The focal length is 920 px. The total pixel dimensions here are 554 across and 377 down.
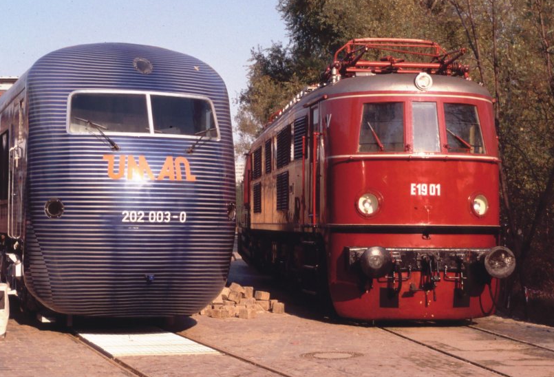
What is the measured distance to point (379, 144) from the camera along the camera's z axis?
1285cm

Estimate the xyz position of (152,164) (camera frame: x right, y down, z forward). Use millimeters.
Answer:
(-1467, -280, 10866)

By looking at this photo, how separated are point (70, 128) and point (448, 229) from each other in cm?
531

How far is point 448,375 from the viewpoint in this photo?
9.05m

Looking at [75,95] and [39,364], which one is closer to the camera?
[39,364]

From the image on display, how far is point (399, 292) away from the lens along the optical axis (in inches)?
497

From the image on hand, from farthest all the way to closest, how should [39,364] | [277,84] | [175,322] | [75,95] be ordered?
[277,84] > [175,322] > [75,95] > [39,364]

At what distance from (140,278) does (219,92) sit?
2681 millimetres

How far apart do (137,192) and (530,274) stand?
37.9 ft

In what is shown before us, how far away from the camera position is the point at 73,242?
34.9ft

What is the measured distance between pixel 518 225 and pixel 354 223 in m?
6.97

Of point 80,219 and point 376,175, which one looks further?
point 376,175

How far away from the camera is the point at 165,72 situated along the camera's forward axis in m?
11.6

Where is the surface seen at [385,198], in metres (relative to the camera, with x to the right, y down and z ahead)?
(1.50, 0.14, 12.74)

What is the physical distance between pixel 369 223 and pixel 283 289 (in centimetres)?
742

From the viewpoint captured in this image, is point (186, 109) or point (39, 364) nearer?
point (39, 364)

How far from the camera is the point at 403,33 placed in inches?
986

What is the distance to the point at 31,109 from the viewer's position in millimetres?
11091

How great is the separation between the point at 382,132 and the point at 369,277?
207 centimetres

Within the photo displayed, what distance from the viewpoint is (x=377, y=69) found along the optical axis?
48.8 feet

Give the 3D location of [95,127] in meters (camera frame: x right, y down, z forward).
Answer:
(-2.14, -0.72, 10.89)

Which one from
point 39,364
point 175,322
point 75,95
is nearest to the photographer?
point 39,364

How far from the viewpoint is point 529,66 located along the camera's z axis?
19488mm
